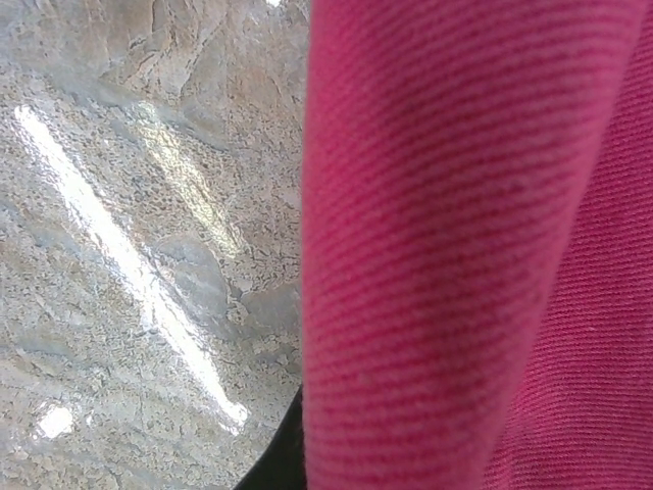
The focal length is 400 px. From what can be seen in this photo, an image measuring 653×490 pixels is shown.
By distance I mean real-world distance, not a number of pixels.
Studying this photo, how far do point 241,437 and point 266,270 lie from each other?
4.6cm

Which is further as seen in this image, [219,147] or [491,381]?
[219,147]

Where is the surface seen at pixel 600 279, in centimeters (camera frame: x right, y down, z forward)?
(6.6, 0.8, 9.8)

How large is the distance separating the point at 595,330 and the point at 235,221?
93 mm

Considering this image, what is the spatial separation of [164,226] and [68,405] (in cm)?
5.4

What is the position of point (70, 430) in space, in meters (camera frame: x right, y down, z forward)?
(-0.067, 0.048, 0.103)

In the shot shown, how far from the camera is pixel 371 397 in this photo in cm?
5.7

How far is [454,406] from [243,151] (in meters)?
0.067

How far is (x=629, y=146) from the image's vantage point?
90 millimetres

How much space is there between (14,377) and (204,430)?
49mm

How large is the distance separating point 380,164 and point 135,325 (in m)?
0.073

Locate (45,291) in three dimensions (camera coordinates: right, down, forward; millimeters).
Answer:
(-69, 11, 95)

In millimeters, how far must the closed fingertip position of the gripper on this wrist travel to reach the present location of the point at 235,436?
32

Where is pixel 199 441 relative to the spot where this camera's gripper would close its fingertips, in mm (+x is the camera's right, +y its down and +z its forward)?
(-36, 16, 9)

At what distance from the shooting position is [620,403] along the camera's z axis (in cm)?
9.9

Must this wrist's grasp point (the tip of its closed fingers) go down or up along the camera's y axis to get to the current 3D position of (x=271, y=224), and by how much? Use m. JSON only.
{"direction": "up", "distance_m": 0.040}

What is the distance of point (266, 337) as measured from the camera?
3.90 inches

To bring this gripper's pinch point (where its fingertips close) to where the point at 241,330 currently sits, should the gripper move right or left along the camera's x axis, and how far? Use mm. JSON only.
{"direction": "left", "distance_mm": 24}

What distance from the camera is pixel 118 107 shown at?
88mm

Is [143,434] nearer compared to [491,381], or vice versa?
[491,381]

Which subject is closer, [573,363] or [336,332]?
[336,332]

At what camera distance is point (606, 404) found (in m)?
0.100

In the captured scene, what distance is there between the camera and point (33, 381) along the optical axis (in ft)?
0.327

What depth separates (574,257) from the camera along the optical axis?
9.6 cm

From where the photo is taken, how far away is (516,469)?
10.2cm
